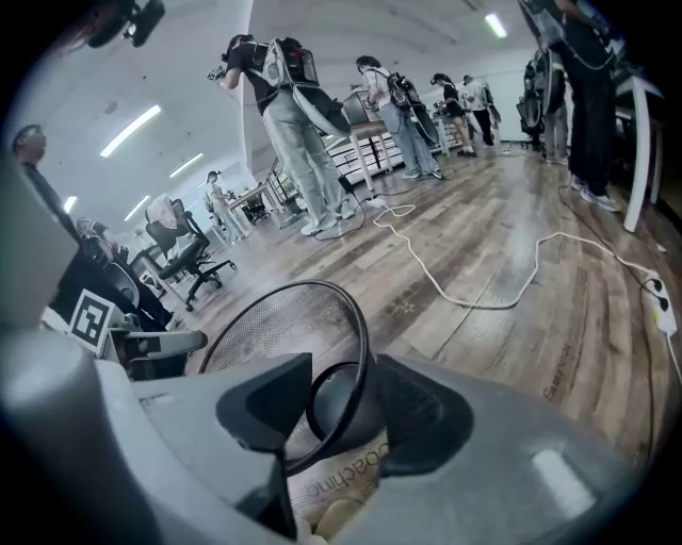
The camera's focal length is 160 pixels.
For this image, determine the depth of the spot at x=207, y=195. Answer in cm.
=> It's 263.1 centimeters away.
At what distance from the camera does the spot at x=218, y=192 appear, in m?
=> It's roughly 2.744 meters from the lens.
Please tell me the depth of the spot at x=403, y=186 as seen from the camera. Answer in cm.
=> Approximately 145.9 centimeters.
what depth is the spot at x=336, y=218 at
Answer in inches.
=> Depth: 51.9 inches.
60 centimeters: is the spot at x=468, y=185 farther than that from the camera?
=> Yes
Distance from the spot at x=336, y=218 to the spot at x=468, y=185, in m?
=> Roughly 1.110 meters.
